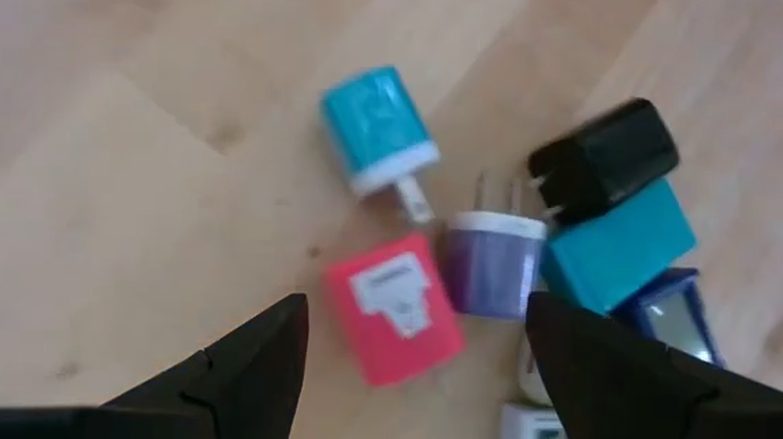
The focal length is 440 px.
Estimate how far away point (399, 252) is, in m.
0.132
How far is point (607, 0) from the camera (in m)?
0.198
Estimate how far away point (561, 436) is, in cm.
15.5
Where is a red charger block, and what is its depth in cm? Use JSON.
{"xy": [397, 320], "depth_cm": 13.0}
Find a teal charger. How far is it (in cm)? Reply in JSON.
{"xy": [608, 253], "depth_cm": 16.9}
